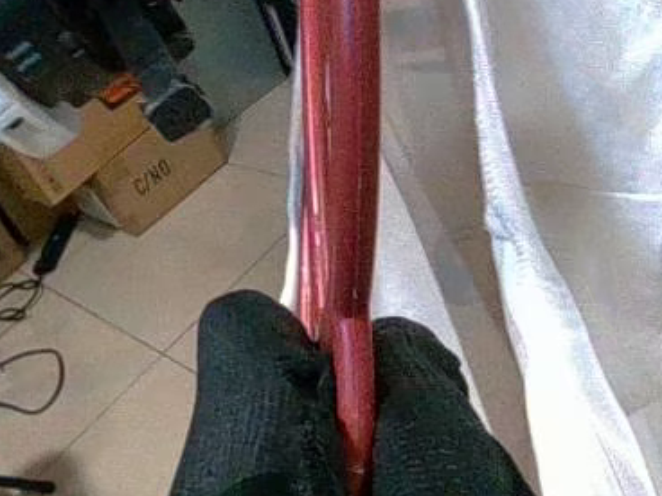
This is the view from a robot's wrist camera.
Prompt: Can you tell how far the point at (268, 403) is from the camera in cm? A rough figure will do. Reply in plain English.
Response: The point at (268, 403) lies at roughly 7 cm from the camera.

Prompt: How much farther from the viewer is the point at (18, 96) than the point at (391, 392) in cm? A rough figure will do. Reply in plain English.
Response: Relative to the point at (391, 392), the point at (18, 96) is further back by 9 cm.

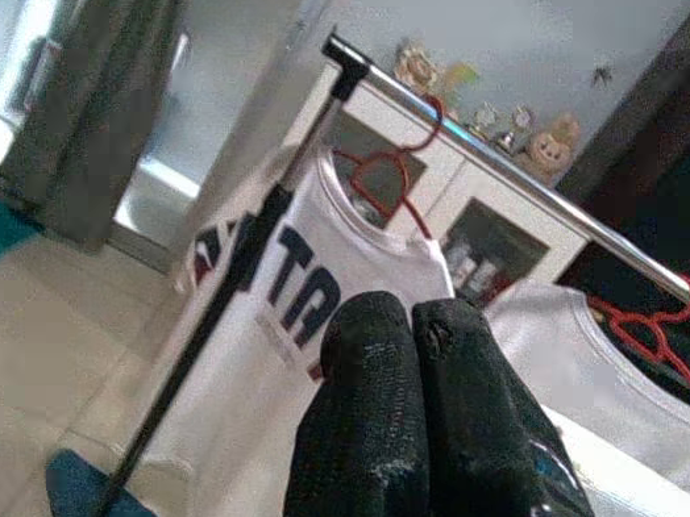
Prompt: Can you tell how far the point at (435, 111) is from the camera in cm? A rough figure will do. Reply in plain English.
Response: The point at (435, 111) lies at roughly 59 cm from the camera.

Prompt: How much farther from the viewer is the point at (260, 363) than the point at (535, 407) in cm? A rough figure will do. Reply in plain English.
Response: Relative to the point at (535, 407), the point at (260, 363) is further back by 64 cm.

